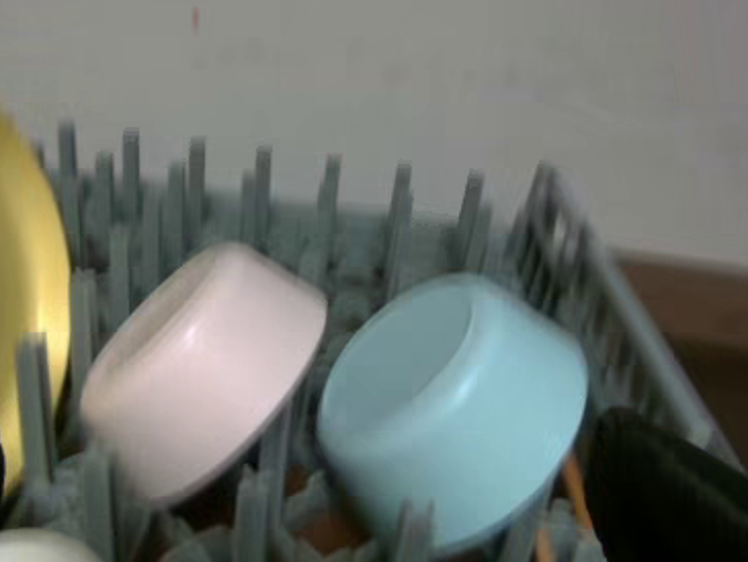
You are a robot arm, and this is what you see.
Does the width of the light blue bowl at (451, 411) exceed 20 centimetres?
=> no
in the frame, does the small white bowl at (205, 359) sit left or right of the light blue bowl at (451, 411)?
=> left
